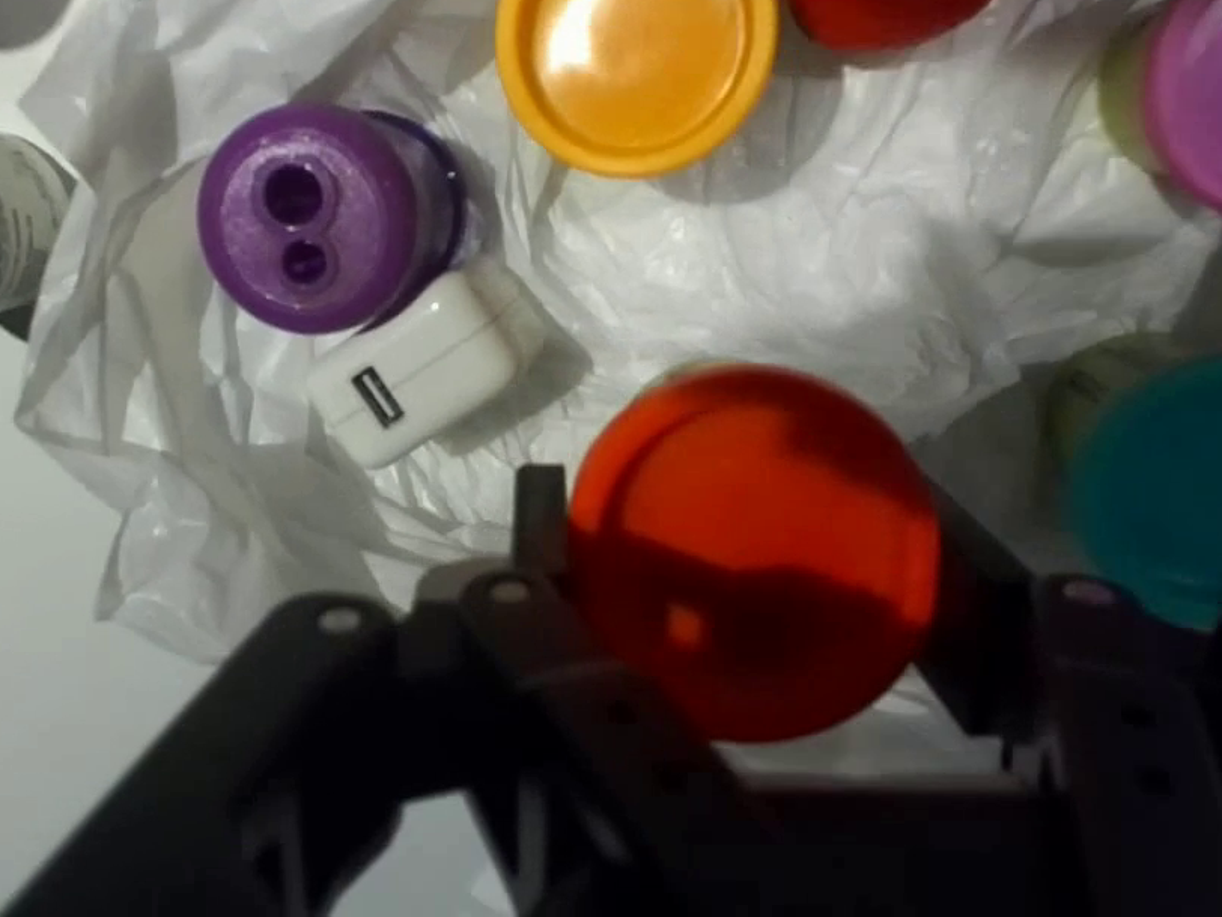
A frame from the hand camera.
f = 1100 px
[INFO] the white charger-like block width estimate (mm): 25
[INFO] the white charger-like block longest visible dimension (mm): 52
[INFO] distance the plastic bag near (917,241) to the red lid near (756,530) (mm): 122
